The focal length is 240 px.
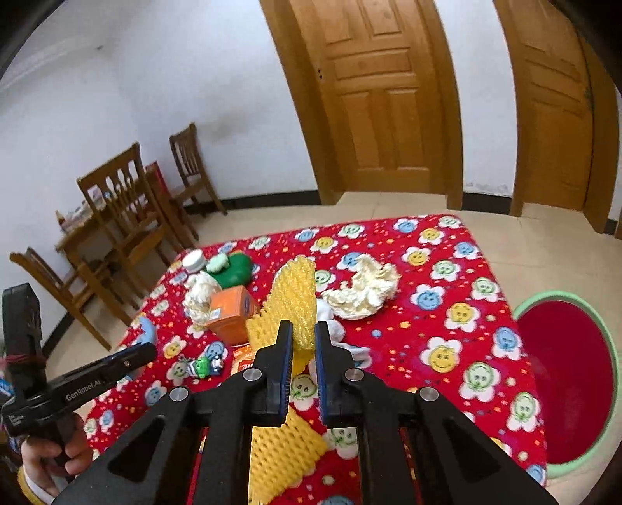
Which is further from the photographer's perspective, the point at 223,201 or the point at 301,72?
the point at 223,201

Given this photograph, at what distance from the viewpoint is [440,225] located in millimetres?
324

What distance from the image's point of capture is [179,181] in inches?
84.17

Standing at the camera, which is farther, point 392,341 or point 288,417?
point 392,341

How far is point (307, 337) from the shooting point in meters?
0.130

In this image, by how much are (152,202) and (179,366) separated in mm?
1245

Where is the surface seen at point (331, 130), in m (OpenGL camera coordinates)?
(0.182, 0.948, -1.489)

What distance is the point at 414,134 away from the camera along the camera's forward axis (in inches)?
49.42

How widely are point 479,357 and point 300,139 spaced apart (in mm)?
1566

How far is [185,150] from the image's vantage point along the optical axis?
5.752ft

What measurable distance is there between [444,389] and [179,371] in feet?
0.934

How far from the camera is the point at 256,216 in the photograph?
188.2cm

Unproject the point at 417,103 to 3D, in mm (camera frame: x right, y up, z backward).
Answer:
(680, 990, -1104)

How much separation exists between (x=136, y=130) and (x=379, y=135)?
2492 mm

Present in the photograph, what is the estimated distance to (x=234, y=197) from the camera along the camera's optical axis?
6.637 feet

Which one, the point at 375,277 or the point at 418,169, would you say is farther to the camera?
the point at 418,169

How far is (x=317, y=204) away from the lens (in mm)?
1740

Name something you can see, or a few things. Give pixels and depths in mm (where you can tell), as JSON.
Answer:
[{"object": "yellow foam net", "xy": [291, 299]}, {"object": "small green toy", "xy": [202, 365], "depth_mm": 230}, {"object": "round basin", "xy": [606, 350]}]
